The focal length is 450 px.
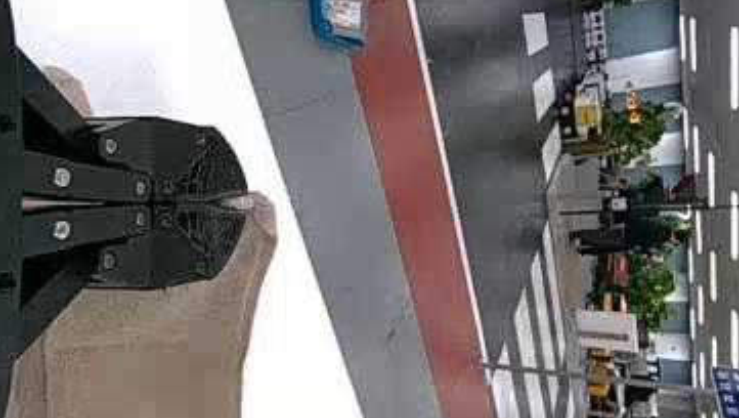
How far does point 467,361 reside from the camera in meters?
3.257

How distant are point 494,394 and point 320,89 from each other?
3042mm

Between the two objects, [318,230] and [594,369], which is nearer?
[318,230]

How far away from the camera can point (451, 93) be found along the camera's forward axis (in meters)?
3.334

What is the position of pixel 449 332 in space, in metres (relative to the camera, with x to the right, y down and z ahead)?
(0.544, 0.838, 2.989)

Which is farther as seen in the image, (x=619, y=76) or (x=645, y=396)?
(x=619, y=76)

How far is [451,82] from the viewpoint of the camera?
334.6 centimetres

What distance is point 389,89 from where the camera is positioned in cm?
248.0

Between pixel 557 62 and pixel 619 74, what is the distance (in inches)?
226.74

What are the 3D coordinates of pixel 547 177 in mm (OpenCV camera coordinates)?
(2696, -481, 6553)

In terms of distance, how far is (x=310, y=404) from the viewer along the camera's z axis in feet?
1.833

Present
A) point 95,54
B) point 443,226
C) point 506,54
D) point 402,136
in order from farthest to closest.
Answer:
point 506,54 > point 443,226 > point 402,136 > point 95,54

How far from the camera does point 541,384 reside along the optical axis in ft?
17.344

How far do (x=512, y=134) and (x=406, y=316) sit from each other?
3165 mm

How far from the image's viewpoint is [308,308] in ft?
1.855

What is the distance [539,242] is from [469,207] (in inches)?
104.96

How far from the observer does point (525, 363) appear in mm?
4659

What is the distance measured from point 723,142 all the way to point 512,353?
258.37 inches

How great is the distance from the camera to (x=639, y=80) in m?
12.208

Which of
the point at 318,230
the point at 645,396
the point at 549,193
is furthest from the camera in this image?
the point at 645,396

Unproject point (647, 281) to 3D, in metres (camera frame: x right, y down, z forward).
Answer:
(6.161, 1.609, 9.446)

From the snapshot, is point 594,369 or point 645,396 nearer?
point 594,369

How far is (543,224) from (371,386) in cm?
466.6
